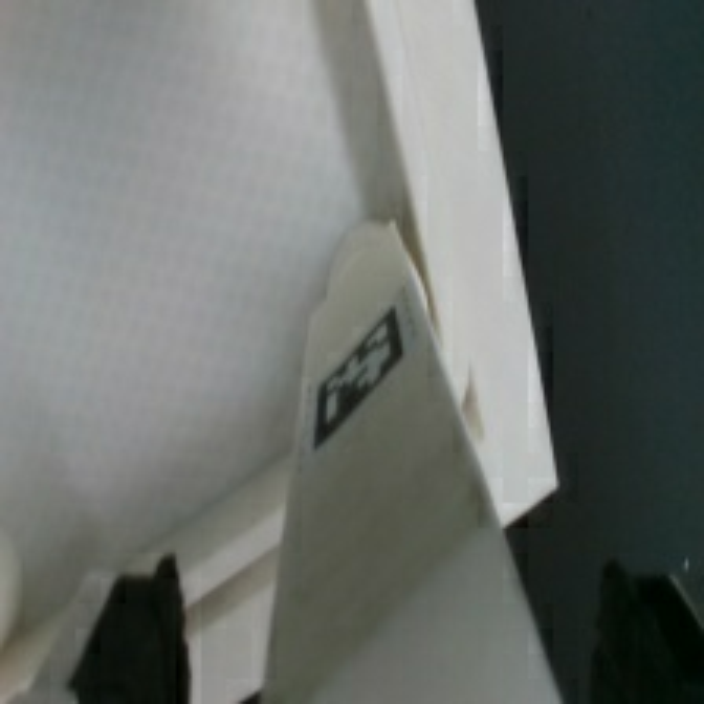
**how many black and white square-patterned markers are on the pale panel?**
there is one black and white marker on it.

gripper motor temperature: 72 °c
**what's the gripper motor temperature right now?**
the gripper motor is at 72 °c.

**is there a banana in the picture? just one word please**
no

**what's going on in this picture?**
it's a close-up of a long pale panel with a printed marker near its end, next to a white framed surface, with a dark area on the right and dark gripper tips at the bottom.

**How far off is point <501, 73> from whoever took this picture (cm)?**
About 17.1 centimetres

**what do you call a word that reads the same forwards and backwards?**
it's called a palindrome.

